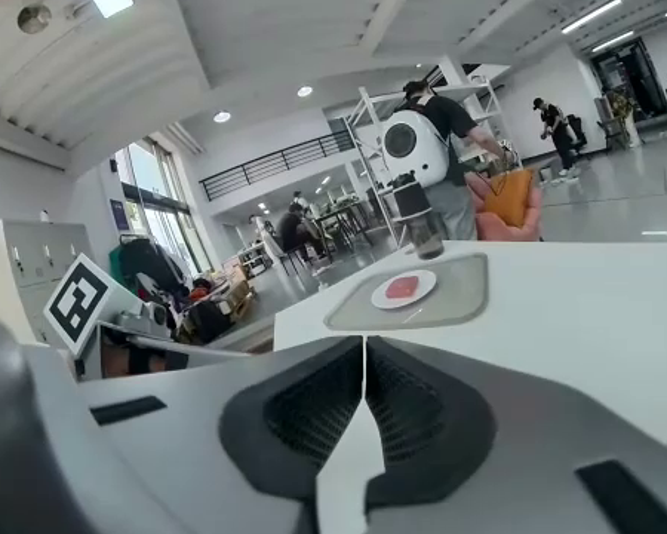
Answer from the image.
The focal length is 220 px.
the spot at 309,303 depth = 0.742 m
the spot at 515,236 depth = 1.186 m
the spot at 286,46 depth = 1.723 m
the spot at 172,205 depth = 4.949 m
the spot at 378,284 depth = 0.620 m
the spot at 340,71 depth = 2.084 m
